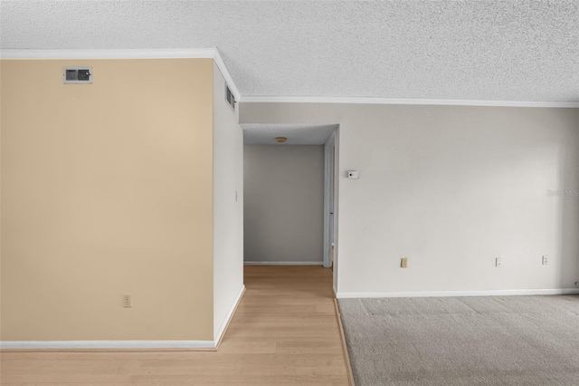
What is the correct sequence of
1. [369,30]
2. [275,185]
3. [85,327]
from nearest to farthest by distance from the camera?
[369,30]
[85,327]
[275,185]

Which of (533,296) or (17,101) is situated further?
(533,296)

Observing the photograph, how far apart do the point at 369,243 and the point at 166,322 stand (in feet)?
7.91

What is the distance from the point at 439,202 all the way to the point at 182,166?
306 centimetres

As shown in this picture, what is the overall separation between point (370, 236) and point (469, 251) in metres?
1.27

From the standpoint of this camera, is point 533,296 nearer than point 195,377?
No

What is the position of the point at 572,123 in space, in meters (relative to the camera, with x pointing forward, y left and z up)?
(3.78, -3.61, 0.88)

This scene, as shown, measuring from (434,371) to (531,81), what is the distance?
296cm

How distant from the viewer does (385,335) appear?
272cm

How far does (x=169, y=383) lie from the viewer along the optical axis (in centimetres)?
206

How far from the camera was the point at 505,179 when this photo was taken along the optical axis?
3.73m

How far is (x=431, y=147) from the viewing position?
145 inches

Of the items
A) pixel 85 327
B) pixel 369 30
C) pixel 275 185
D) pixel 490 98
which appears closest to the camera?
pixel 369 30

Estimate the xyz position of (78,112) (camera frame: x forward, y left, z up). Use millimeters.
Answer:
(2414, 1723, 653)

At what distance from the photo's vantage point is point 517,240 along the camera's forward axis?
377 centimetres

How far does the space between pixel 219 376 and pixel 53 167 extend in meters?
2.11

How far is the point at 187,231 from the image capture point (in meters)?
2.45

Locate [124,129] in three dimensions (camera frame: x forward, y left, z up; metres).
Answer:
(2.42, 1.35, 0.52)

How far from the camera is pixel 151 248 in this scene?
2.45 meters

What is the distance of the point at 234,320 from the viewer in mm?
3037

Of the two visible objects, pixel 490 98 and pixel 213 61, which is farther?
pixel 490 98

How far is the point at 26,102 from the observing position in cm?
240

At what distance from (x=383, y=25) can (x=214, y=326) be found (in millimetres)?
2643
